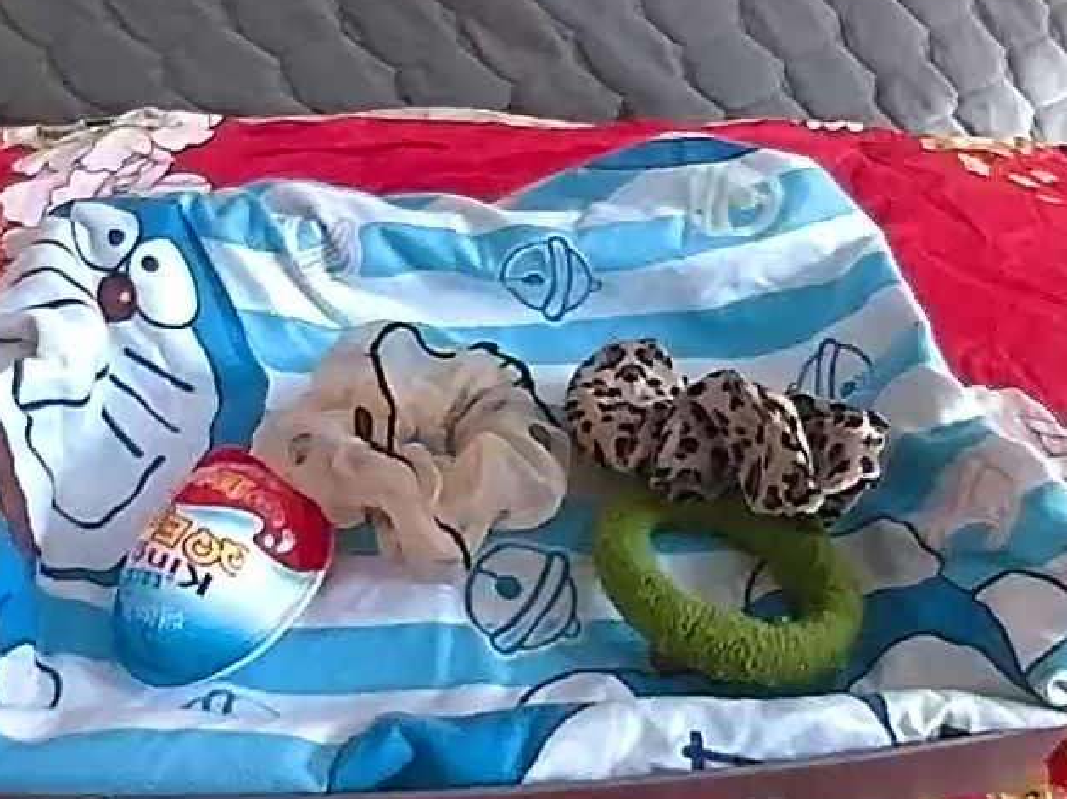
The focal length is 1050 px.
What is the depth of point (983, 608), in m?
0.264
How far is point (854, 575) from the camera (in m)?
0.285
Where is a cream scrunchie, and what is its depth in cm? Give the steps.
Position in the image: (441, 433)
Opposite edges: (327, 354), (521, 526)
Apparent size = sqrt((521 - 327)^2 + (526 - 354)^2) = 259 px
True size ≈ 7.5 cm
Depth = focal length * true size / apparent size = 1050 * 7.5 / 259 = 30.4 cm
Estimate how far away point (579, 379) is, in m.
0.331
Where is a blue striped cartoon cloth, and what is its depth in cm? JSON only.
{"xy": [139, 333], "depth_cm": 34.8}
